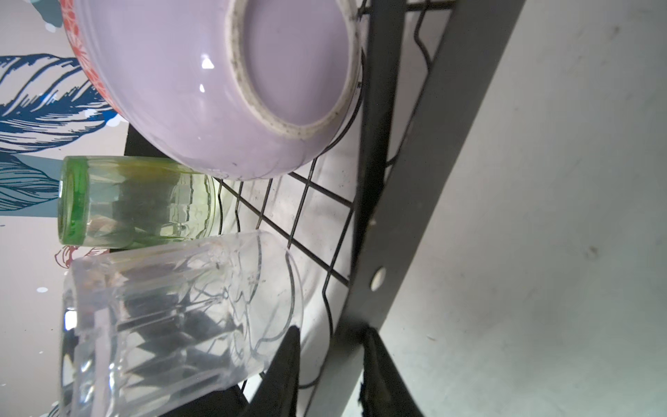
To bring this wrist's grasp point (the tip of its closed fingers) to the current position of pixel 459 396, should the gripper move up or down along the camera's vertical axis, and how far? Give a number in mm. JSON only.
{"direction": "down", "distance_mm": 27}

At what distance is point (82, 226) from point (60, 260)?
30.6cm

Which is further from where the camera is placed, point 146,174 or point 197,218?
point 197,218

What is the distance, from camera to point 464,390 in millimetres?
100

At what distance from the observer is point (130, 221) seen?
7.28 inches

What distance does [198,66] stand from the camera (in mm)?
66

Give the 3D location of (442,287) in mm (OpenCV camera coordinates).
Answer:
(50, 35, 107)

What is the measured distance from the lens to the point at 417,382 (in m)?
0.111

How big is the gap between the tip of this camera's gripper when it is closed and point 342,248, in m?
0.054

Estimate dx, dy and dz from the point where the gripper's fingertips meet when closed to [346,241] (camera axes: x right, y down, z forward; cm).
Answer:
(0.9, -3.0, 4.6)

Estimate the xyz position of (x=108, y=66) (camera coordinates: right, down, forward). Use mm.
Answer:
(-66, -38, 69)

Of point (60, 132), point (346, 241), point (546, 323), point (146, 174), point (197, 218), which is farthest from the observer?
point (60, 132)

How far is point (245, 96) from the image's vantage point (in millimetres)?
71

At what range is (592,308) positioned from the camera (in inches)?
3.09

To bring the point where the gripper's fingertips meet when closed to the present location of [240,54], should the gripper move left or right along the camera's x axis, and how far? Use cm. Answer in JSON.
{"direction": "left", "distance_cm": 2.5}

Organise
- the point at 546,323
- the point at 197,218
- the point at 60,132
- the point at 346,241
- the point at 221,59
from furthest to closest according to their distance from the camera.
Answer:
the point at 60,132 → the point at 197,218 → the point at 346,241 → the point at 546,323 → the point at 221,59

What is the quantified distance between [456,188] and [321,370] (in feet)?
0.289

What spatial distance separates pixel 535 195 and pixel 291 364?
0.340 feet

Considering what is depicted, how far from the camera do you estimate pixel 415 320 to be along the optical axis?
113mm

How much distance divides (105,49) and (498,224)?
144 millimetres

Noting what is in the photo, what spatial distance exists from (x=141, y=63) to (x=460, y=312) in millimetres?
142

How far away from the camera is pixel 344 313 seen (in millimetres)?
74

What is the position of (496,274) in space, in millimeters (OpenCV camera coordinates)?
(66, 26, 95)

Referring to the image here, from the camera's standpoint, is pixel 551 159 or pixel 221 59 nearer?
pixel 221 59

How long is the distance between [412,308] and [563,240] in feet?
0.210

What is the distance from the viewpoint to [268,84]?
73 millimetres
